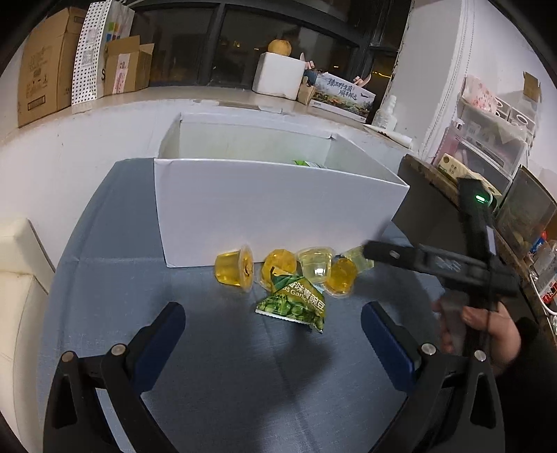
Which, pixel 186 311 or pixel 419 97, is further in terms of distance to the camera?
pixel 419 97

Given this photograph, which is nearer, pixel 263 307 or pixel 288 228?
pixel 263 307

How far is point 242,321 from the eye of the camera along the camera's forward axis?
0.613ft

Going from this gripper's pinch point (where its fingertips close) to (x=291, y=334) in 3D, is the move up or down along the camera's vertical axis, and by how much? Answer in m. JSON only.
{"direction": "down", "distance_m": 0.053}

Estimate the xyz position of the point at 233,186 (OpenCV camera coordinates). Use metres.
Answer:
(-0.032, -0.043, 0.163)

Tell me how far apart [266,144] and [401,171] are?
56.9 centimetres

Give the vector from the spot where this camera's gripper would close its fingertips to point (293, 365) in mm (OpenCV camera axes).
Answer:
(17, 74, 34)

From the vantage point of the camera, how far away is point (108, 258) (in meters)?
0.19

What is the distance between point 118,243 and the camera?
0.21m

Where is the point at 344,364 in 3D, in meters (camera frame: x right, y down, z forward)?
(0.068, 0.118, 0.173)

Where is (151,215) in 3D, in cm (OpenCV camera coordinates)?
(-16.9, -3.6, 25.9)

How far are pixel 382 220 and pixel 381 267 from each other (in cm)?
7.6

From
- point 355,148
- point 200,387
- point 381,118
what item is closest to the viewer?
point 200,387

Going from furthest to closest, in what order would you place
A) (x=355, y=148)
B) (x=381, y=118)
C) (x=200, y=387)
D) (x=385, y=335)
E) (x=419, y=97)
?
(x=381, y=118), (x=419, y=97), (x=355, y=148), (x=200, y=387), (x=385, y=335)

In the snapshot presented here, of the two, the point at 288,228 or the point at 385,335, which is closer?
the point at 385,335

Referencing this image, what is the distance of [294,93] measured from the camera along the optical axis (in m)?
0.70

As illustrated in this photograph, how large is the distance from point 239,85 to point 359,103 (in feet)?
1.75

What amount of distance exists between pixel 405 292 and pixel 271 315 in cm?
21.3

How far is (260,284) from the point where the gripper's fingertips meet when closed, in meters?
0.09

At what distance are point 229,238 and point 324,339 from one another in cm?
13.5

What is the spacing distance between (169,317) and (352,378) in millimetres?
172

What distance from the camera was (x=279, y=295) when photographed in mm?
184

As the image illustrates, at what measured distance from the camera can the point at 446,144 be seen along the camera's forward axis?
0.56 metres

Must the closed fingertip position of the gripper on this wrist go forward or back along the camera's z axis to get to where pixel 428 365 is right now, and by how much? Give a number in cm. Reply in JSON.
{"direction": "back", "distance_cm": 7.8}

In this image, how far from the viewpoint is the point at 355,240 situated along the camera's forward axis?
10.70 inches

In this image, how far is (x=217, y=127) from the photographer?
30.0cm

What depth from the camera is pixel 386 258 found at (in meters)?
0.18
